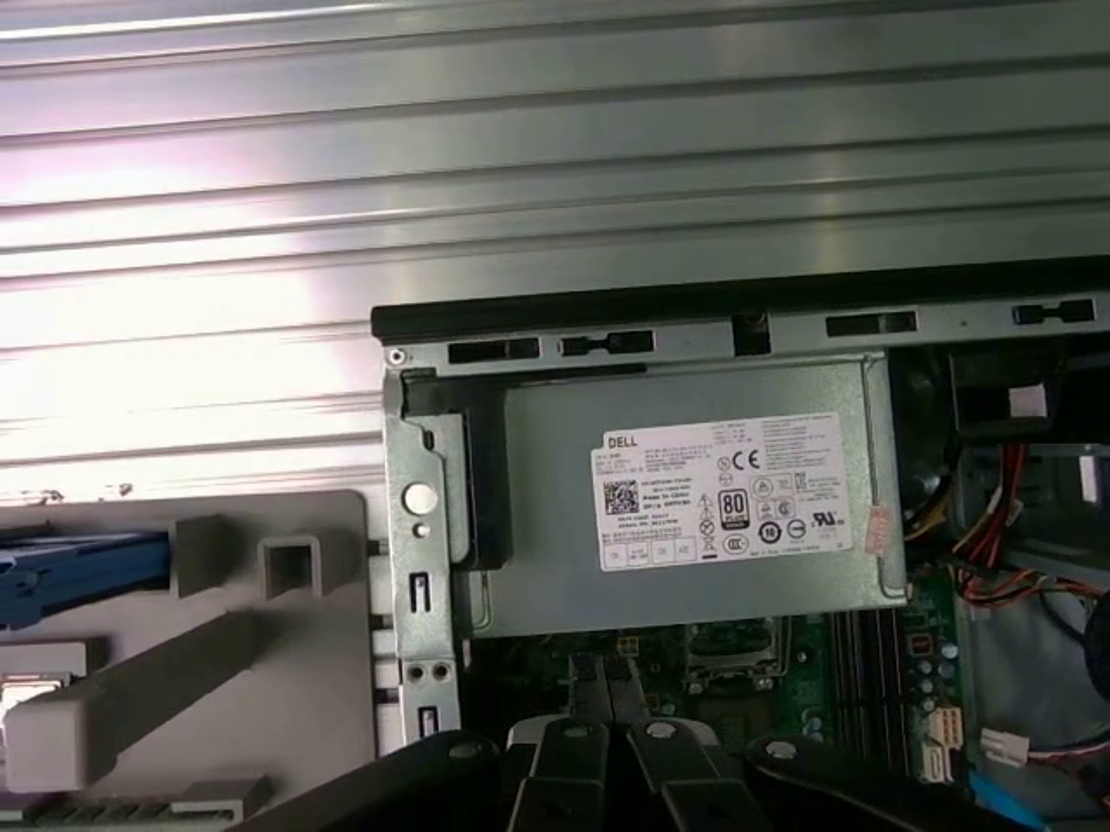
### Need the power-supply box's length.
Approx. 117 millimeters

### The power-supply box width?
Approx. 78 millimeters

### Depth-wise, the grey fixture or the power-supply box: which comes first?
The power-supply box

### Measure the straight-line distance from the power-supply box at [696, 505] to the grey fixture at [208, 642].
Approx. 248 millimeters

